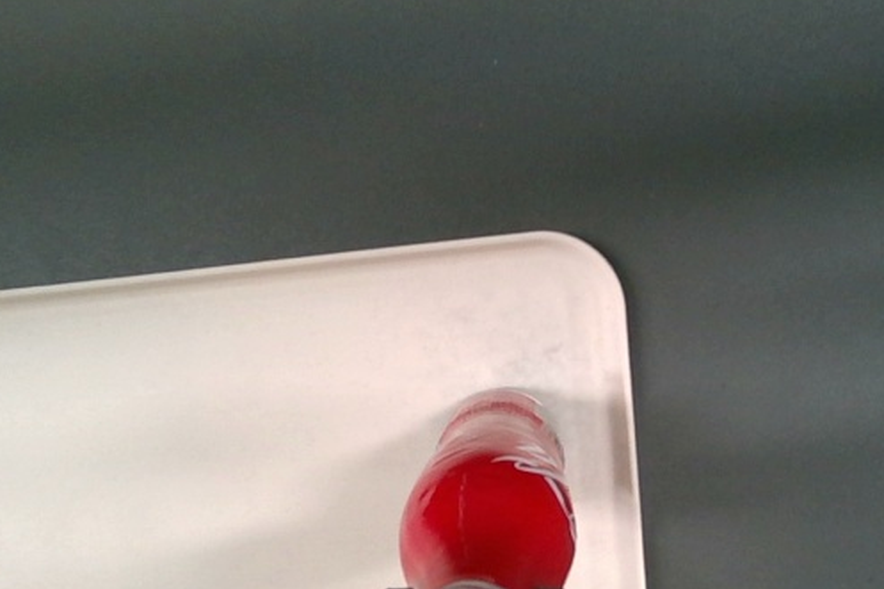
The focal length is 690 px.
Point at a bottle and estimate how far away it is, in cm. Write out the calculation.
Position in the image: (490, 518)
Opposite edges: (405, 573), (565, 576)
Span in pixels = √((565 - 405)² + (576 - 573)²) = 160 px
Real span ≈ 3.9 cm
Distance = focal length × real span / span in pixels = 690 × 3.9 / 160 = 16.8 cm
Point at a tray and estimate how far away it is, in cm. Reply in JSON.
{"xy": [176, 456], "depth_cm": 30.6}
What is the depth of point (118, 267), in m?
0.29
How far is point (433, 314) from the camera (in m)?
0.29
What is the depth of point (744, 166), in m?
0.28
